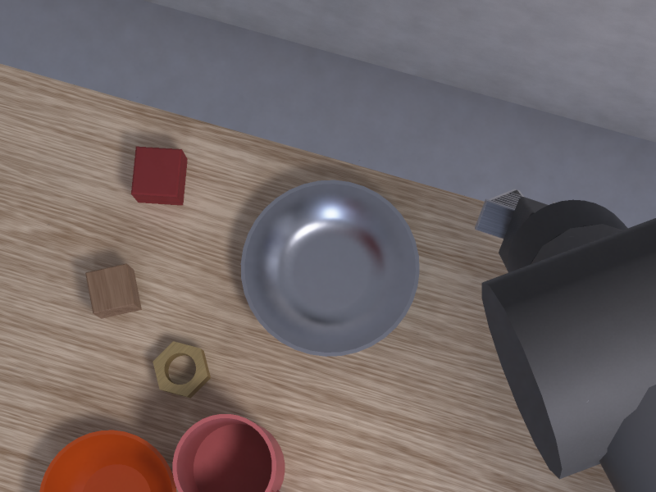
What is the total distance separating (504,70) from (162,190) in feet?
2.819

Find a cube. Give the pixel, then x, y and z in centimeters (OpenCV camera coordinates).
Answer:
(113,291), at (-16.6, 3.5, 101.1)

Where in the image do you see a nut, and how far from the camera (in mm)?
[167,359], 1013 mm

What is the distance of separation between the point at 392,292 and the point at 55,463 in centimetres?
28.8

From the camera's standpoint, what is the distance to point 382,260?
1.034 metres

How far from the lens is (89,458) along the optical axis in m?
1.008

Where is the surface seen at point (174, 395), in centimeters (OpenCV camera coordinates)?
(-12.1, 11.8, 102.8)

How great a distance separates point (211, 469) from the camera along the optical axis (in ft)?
3.321

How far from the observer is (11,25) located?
1.946 meters

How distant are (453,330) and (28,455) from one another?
34.7 cm

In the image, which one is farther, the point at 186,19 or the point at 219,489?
the point at 186,19

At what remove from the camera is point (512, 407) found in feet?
3.335

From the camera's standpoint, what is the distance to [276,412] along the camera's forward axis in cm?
102.2

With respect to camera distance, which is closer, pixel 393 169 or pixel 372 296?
pixel 372 296

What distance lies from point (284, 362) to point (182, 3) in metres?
0.999

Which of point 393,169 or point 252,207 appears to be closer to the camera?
point 252,207

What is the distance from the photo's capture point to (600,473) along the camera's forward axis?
1.005 meters

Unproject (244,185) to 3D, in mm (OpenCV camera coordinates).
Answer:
(-67, -49, 1056)

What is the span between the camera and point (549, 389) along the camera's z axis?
53.7 centimetres
